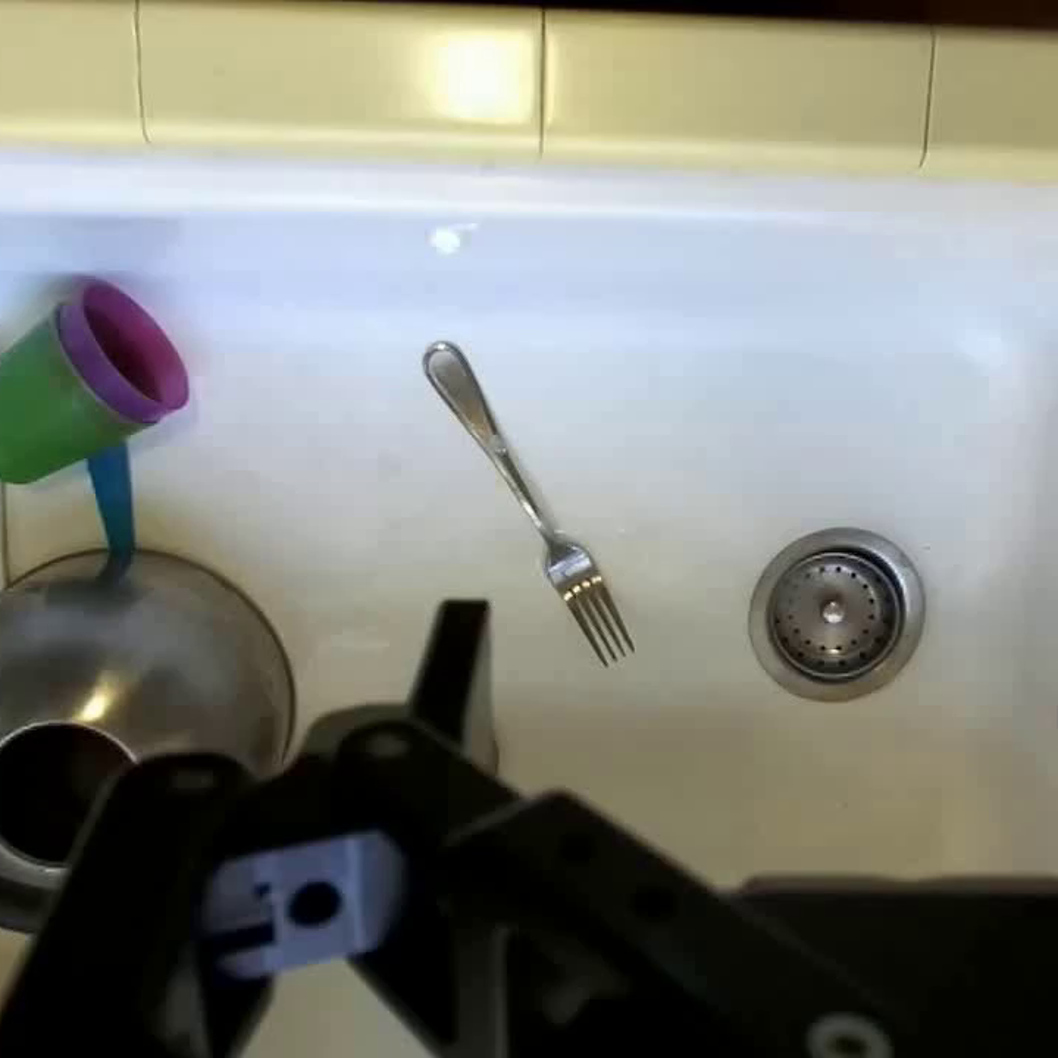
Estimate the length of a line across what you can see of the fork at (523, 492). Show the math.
Real span: about 22.0 cm
Edge pixels: (431, 344), (624, 655)
Span in pixels = sqrt((624 - 431)^2 + (655 - 344)^2) = 366 px
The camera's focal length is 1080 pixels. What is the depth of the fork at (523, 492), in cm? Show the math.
Distance from the camera = focal length * real span / span in pixels = 1080 * 22.0 / 366 = 64.9 cm
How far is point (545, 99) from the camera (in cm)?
44.4
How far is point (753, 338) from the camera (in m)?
0.633
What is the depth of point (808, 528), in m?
0.661
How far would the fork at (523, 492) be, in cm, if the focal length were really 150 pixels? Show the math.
Distance from the camera = focal length * real span / span in pixels = 150 * 22.0 / 366 = 9.0 cm
